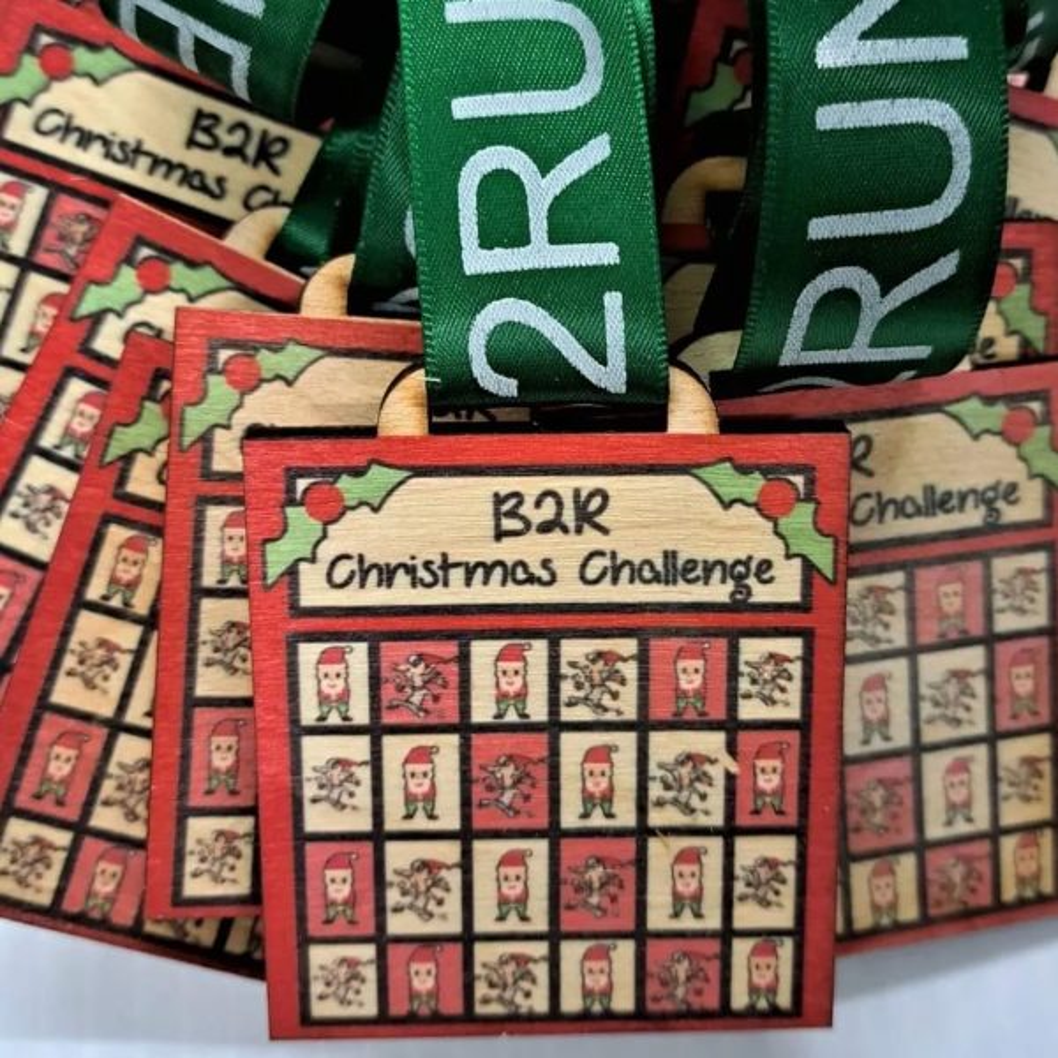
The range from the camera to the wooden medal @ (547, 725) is 21.0 cm.
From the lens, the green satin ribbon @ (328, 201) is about 22.6 cm away.
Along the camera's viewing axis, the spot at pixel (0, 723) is 22.4 cm out.
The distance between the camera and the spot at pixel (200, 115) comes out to 23.1 cm.
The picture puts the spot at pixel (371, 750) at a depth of 21.0 cm.
